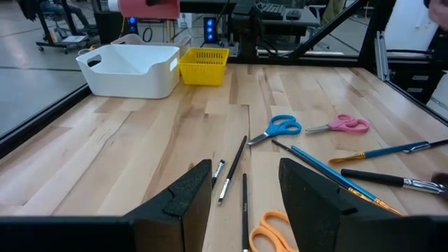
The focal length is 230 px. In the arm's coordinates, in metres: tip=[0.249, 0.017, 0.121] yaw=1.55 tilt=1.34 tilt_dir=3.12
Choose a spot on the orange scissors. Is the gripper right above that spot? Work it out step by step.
Orange scissors: at (264, 229)
Where the gripper would land: below the image
Gap right in the image ≈ 0.030 m
Gap up in the image ≈ 0.058 m
Image right, in the arm's axes = (cos(yaw), sin(yaw)) = (cos(1.55), sin(1.55)) = (0.021, 1.000)
Image up, in the arm's axes = (-sin(yaw), cos(yaw)) = (-1.000, 0.021)
Move = gap right × image right + gap up × image up = 0.030 × (0.021, 1.000) + 0.058 × (-1.000, 0.021) = (-0.057, 0.031) m
Target = tip + move = (0.249, 0.017) + (-0.057, 0.031) = (0.192, 0.048) m
Distance to move = √((-0.057)² + 0.031²) = 0.065 m
Lined up (within 0.02 m)? 0.065 ≥ 0.02, so no
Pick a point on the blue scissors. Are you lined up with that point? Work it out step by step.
Blue scissors: at (276, 129)
Where the gripper would land: below the image
Gap right in the image ≈ 0.074 m
Gap up in the image ≈ 0.245 m
Image right, in the arm's axes = (cos(yaw), sin(yaw)) = (cos(1.55), sin(1.55)) = (0.021, 1.000)
Image up, in the arm's axes = (-sin(yaw), cos(yaw)) = (-1.000, 0.021)
Move = gap right × image right + gap up × image up = 0.074 × (0.021, 1.000) + 0.245 × (-1.000, 0.021) = (-0.243, 0.079) m
Target = tip + move = (0.249, 0.017) + (-0.243, 0.079) = (0.006, 0.096) m
Distance to move = √((-0.243)² + 0.079²) = 0.256 m
Lined up (within 0.02 m)? 0.256 ≥ 0.02, so no
